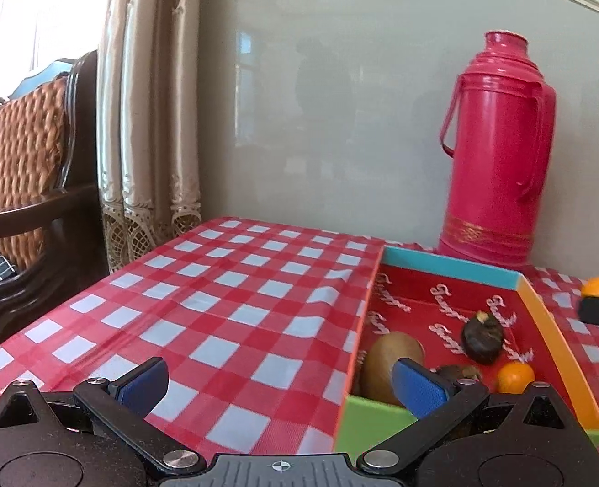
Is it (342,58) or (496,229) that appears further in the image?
(342,58)

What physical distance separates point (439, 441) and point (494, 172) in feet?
1.359

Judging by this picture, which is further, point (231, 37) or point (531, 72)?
point (231, 37)

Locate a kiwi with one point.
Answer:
(391, 363)

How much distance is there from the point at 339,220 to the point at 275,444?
482 mm

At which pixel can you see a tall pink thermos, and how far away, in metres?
(496, 154), 0.376 metres

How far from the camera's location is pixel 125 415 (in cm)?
6.8

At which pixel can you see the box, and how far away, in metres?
(450, 264), 0.345 metres

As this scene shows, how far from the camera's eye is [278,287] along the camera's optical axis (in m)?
0.380

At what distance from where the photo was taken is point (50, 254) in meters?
0.600

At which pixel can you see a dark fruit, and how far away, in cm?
(483, 335), 26.3 cm

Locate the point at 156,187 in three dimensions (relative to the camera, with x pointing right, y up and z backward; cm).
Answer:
(-27.0, 11.2, -60.8)

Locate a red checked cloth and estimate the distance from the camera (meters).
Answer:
(208, 309), 0.325 meters

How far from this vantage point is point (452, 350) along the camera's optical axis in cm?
27.7

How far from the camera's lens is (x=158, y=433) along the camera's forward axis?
2.49 inches

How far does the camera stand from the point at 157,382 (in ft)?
0.372

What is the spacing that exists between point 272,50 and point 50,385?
2.034ft

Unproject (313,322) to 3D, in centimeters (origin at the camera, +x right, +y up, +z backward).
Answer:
(1.3, -7.3, -31.1)

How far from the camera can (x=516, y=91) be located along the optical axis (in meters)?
0.336

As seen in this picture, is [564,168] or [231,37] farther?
[231,37]

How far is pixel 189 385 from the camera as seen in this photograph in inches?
8.75

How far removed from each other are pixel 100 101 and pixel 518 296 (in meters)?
0.735

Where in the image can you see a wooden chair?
(2, 181)
